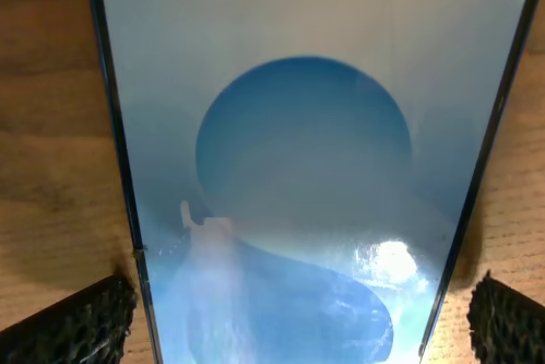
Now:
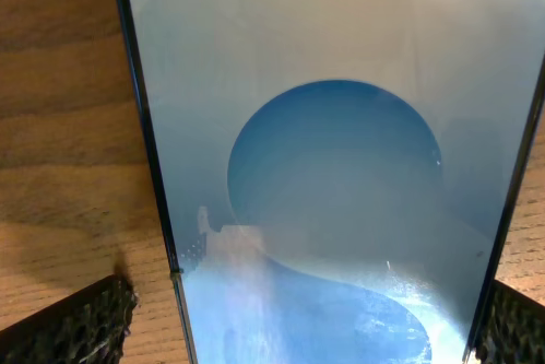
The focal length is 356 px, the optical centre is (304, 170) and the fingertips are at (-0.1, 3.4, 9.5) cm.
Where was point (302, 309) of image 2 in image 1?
[269, 291]
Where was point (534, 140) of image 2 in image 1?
[498, 130]
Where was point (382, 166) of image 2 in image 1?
[353, 149]
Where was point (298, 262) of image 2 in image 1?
[267, 243]
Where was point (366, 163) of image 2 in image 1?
[337, 145]
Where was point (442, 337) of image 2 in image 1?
[404, 318]
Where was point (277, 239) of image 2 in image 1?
[247, 221]
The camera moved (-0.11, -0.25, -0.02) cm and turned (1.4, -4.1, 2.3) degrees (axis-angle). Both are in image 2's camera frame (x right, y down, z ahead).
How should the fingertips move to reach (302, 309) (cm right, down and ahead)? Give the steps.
Match in image 1: (269, 291)
Lens distortion: small
Corrected for the turn = (269, 291) rotated by (-1.4, 4.1, -2.3) degrees = (299, 301)
Disparity in y = 301 - 309 = -8 px, too small to triangulate
Depth by eye ≈ 9.2 cm
Right of the camera = (x - centre x) * depth / focal length = (302 - 304) * 9.2 / 356 = -0.1 cm
Down from the camera = (y - centre y) * depth / focal length = (309 - 170) * 9.2 / 356 = 3.6 cm
Offset = (right, down, depth) - fingertips = (-0.1, 3.6, 9.2) - (-0.1, 3.4, 9.5) = (0.0, 0.2, -0.3) cm
Between the fingers? yes
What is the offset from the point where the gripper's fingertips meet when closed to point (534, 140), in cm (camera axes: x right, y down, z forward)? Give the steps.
Match in image 1: (498, 130)
Lens distortion: small
Corrected for the turn = (498, 130) rotated by (-1.4, 4.1, -2.3) degrees = (530, 129)
Disparity in y = 129 - 140 = -11 px
Pixels from centre = 129 - 170 = -41 px
Depth = (focal length * move down - pixels from centre * move ahead) / disparity = (356 * (-0.25) - (-41) * (-0.02)) / (-11) = (-89 - 0.82) / (-11) = -89.82 / (-11) = 8.2 cm
Right of the camera = (x - centre x) * depth / focal length = (534 - 304) * 8.2 / 356 = 5.3 cm
Down from the camera = (y - centre y) * depth / focal length = (140 - 170) * 8.2 / 356 = -0.7 cm
Offset = (right, down, depth) - fingertips = (5.3, -0.7, 8.2) - (-0.1, 3.4, 9.5) = (5.4, -4.1, -1.3) cm
Between the fingers? no
